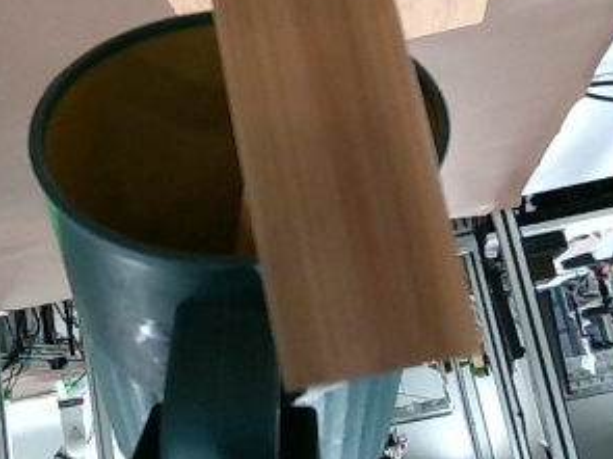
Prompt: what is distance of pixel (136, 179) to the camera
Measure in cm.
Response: 18 centimeters.

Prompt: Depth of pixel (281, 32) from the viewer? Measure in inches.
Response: 4 inches.

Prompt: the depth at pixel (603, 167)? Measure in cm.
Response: 153 centimeters.

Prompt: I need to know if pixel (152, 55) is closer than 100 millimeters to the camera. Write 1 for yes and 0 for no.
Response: 0

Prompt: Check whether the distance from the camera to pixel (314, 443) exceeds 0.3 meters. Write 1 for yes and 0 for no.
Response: 0

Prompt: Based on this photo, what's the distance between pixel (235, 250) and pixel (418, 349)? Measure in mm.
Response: 117 millimeters.

